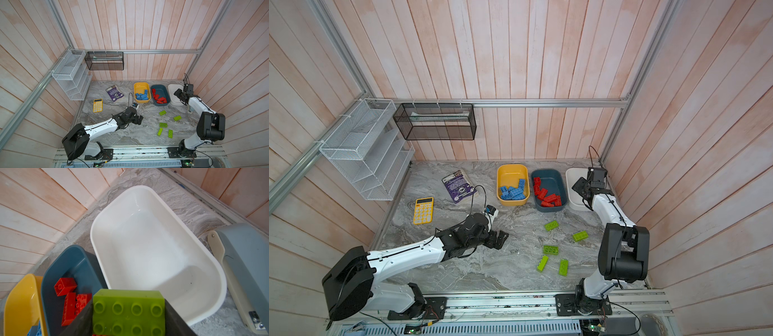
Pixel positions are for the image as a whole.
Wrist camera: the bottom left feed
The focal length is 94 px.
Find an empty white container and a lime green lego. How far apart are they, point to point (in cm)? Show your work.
Empty white container: pixel (145, 241), depth ≈ 23.1 cm
Lime green lego: pixel (129, 307), depth ≈ 7.5 cm
Offset across the image ≈ 7.6 cm
Depth offset = 23.1 − 7.5 = 15.6 cm
Total distance = √(offset across the image² + depth offset²) = √(7.6² + 15.6²) = 17.4 cm
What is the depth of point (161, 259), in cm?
20.9
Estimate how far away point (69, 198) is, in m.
0.32
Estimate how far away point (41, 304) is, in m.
0.24
